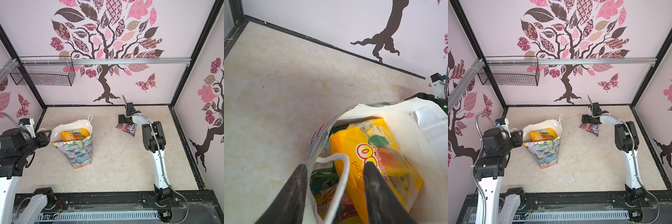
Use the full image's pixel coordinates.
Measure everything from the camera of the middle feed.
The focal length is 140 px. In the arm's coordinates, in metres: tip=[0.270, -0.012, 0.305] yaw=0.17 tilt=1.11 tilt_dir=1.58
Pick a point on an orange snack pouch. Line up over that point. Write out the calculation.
Orange snack pouch: pixel (377, 155)
Where the gripper would land: (293, 192)
Offset right in the picture ~ 0.101 m
Offset up in the picture ~ 0.037 m
Picture right, in the arm's axes = (cos(yaw), sin(yaw)) = (cos(0.17), sin(0.17)) = (0.986, 0.169)
Picture up, in the arm's axes = (-sin(yaw), cos(yaw)) = (-0.169, 0.986)
Move = offset right * picture right + offset up * picture up = 0.101 * (0.986, 0.169) + 0.037 * (-0.169, 0.986) = (0.093, 0.054) m
Target = tip + move = (0.270, -0.012) + (0.093, 0.054) = (0.363, 0.042) m
Length of the move = sqrt(0.093**2 + 0.054**2) = 0.108 m
Lined up before the move (within 0.02 m)? 0.108 >= 0.02, so no
